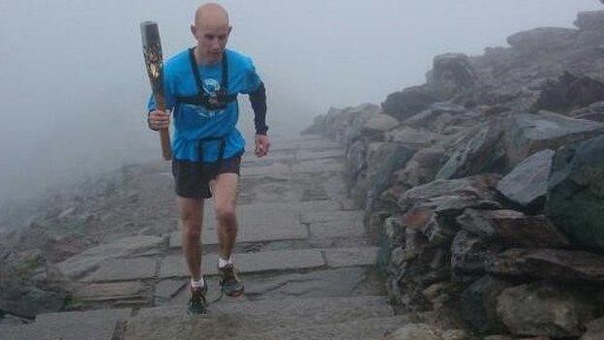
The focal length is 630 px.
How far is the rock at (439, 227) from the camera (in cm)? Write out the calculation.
Opposite edges: (449, 219), (432, 244)
Actual size ≈ 20.2 cm
Size in pixels = √((449 − 432)² + (244 − 219)²) = 30 px
Depth = focal length × actual size ÷ size in pixels = 630 × 20.2 ÷ 30 = 424.2 cm
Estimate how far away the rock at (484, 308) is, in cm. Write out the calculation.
Opposite edges: (484, 275), (484, 334)
Actual size ≈ 32.4 cm
Size in pixels = 334 − 275 = 59 px
Depth = focal length × actual size ÷ size in pixels = 630 × 32.4 ÷ 59 = 346.0 cm
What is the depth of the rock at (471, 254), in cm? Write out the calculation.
Opposite edges: (450, 251), (496, 251)
Actual size ≈ 27.3 cm
Size in pixels = 496 − 450 = 46 px
Depth = focal length × actual size ÷ size in pixels = 630 × 27.3 ÷ 46 = 373.9 cm
